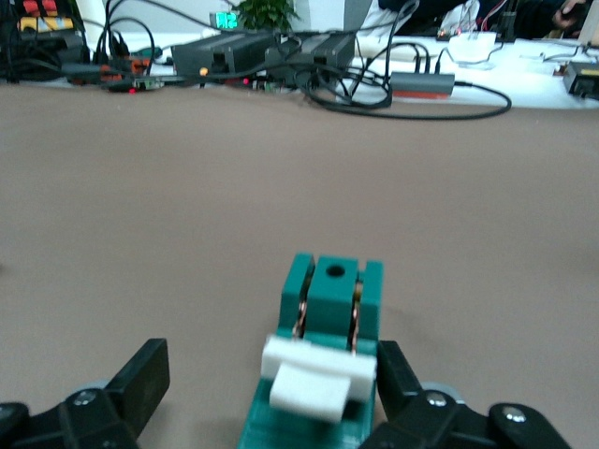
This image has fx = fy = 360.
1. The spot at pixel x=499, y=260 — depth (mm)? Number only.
235
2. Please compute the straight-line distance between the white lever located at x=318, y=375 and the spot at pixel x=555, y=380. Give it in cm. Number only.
12.4
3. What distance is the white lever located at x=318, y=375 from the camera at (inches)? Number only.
4.6
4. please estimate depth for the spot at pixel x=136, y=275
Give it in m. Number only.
0.232
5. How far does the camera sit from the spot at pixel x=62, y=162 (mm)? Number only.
377
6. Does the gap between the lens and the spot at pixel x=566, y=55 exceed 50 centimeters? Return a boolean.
True
